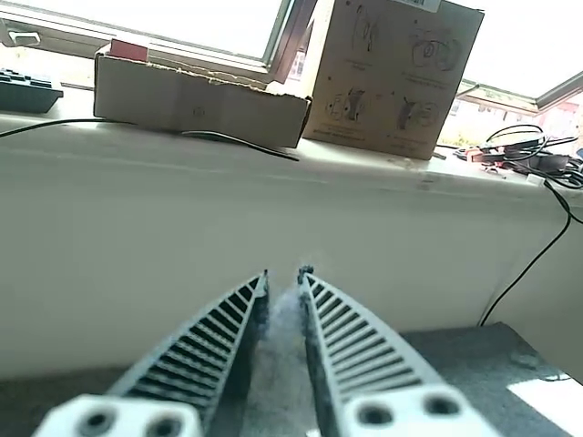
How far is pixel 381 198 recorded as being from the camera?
50.9cm

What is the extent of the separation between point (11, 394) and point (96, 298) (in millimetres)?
126

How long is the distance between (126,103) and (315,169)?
19.1 cm

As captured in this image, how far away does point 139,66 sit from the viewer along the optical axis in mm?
337

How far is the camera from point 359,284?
57.5 centimetres

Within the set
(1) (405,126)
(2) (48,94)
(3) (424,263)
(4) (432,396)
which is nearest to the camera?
(4) (432,396)

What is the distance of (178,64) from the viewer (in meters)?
0.73

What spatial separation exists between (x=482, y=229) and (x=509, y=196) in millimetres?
61

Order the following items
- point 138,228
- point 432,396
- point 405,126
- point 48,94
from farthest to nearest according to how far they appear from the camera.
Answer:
1. point 405,126
2. point 138,228
3. point 48,94
4. point 432,396

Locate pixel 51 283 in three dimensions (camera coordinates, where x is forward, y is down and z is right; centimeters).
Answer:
(41.0, 6.4, -23.8)

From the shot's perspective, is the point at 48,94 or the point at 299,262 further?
the point at 299,262

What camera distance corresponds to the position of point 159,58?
71.7cm

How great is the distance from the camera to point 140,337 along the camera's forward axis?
47.8 cm

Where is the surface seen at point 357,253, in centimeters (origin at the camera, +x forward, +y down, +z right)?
(54.5, 4.6, 8.8)

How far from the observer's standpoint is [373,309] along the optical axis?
0.61m

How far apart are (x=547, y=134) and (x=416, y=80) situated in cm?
33.2

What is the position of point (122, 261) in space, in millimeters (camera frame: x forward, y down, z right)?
(427, 45, -175)

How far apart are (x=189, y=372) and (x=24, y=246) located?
0.37 metres

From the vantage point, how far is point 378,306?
61.2cm

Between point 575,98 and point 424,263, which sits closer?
point 424,263

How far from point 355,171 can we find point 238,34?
0.47 meters

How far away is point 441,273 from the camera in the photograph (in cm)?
63.1

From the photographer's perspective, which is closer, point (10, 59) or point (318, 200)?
point (318, 200)
